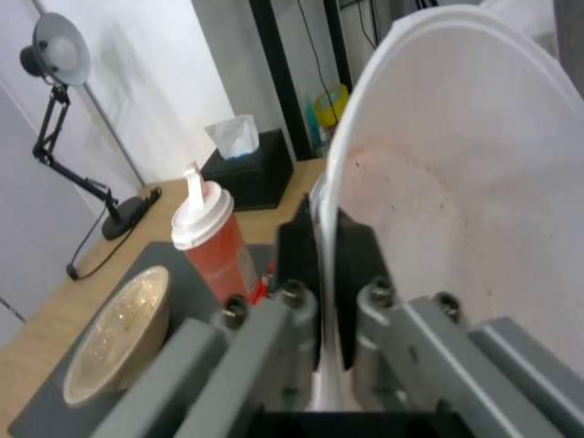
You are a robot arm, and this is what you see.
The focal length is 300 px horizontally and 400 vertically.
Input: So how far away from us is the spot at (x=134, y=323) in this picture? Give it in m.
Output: 0.583 m
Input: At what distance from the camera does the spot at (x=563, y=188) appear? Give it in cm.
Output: 17.4 cm
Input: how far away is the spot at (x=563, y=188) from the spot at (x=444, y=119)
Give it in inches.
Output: 2.9 in
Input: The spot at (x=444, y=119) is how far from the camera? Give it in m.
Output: 0.184 m
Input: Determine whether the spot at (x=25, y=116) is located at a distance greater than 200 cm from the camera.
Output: No
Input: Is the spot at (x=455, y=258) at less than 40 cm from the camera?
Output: Yes
